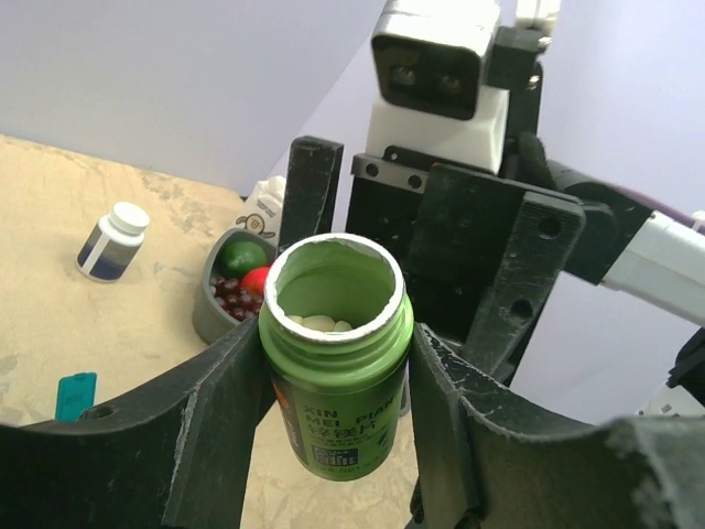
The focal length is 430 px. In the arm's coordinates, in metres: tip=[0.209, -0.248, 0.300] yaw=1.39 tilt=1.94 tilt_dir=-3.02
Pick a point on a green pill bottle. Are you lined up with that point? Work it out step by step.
Green pill bottle: at (336, 353)
Going straight down, the gripper lands at: (335, 338)
Gap right in the picture ~ -0.007 m
Gap up in the picture ~ -0.030 m
Picture right, in the arm's axes = (cos(yaw), sin(yaw)) = (cos(1.39), sin(1.39)) = (0.180, 0.984)
Picture up, in the arm's axes = (-sin(yaw), cos(yaw)) = (-0.984, 0.180)
Move = gap right * picture right + gap up * picture up = -0.007 * (0.180, 0.984) + (-0.030) * (-0.984, 0.180) = (0.028, -0.012) m
Target = tip + move = (0.209, -0.248) + (0.028, -0.012) = (0.237, -0.260) m
Length of the move = sqrt(0.028**2 + (-0.012)**2) = 0.030 m
Lined up (within 0.02 m)? 0.030 >= 0.02, so no
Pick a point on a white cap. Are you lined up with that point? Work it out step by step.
White cap: at (130, 216)
Going straight down, the gripper lands at: (335, 338)
Gap right in the picture ~ -0.166 m
Gap up in the picture ~ 0.335 m
Picture right, in the arm's axes = (cos(yaw), sin(yaw)) = (cos(1.39), sin(1.39)) = (0.180, 0.984)
Picture up, in the arm's axes = (-sin(yaw), cos(yaw)) = (-0.984, 0.180)
Move = gap right * picture right + gap up * picture up = -0.166 * (0.180, 0.984) + 0.335 * (-0.984, 0.180) = (-0.360, -0.103) m
Target = tip + move = (0.209, -0.248) + (-0.360, -0.103) = (-0.151, -0.351) m
Length of the move = sqrt((-0.360)**2 + (-0.103)**2) = 0.374 m
Lined up (within 0.02 m)? 0.374 >= 0.02, so no
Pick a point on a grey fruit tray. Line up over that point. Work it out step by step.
Grey fruit tray: at (210, 314)
Going straight down, the gripper lands at: (335, 338)
Gap right in the picture ~ -0.033 m
Gap up in the picture ~ 0.324 m
Picture right, in the arm's axes = (cos(yaw), sin(yaw)) = (cos(1.39), sin(1.39)) = (0.180, 0.984)
Picture up, in the arm's axes = (-sin(yaw), cos(yaw)) = (-0.984, 0.180)
Move = gap right * picture right + gap up * picture up = -0.033 * (0.180, 0.984) + 0.324 * (-0.984, 0.180) = (-0.325, 0.026) m
Target = tip + move = (0.209, -0.248) + (-0.325, 0.026) = (-0.116, -0.222) m
Length of the move = sqrt((-0.325)**2 + 0.026**2) = 0.326 m
Lined up already (within 0.02 m)? 0.326 >= 0.02, so no
